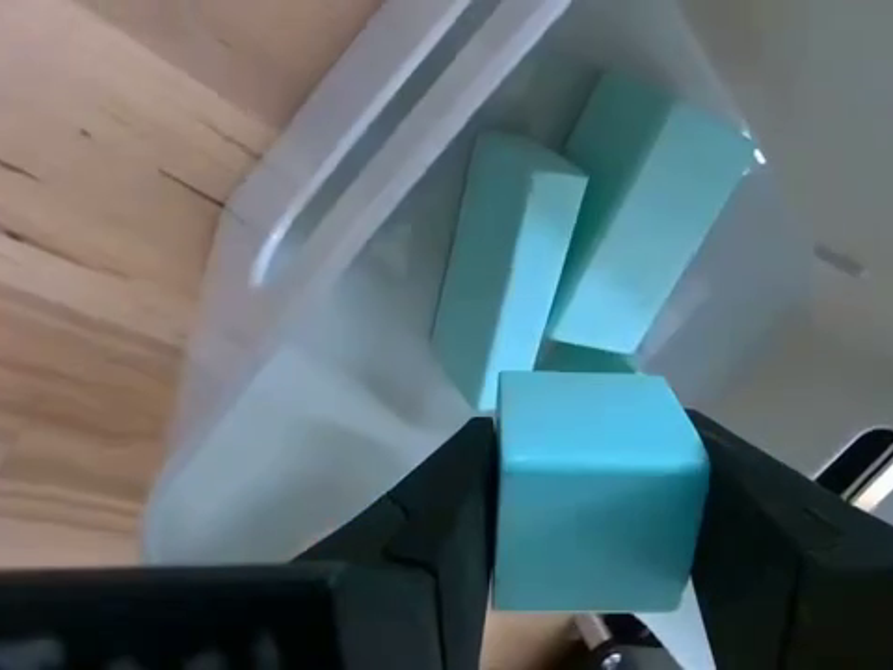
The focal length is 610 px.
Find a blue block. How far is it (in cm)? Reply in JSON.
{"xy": [603, 466], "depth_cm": 8.5}
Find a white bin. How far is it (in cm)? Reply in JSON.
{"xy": [860, 317], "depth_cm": 21.6}
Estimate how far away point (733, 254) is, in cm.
20.7
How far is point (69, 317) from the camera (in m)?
0.131
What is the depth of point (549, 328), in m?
0.145
